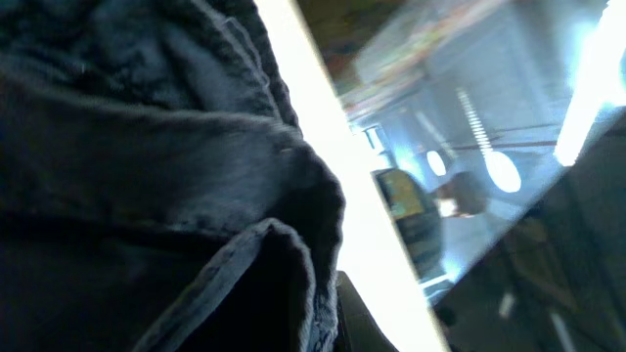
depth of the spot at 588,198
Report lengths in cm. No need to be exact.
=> About 201 centimetres.
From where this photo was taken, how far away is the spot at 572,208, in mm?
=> About 2087 millimetres.
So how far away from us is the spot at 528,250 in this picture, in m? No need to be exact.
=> About 2.30 metres.
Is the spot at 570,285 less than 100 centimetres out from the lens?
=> Nope.
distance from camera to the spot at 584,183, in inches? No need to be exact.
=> About 79 inches.
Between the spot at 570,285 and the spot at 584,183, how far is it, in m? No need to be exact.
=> About 0.71 metres.
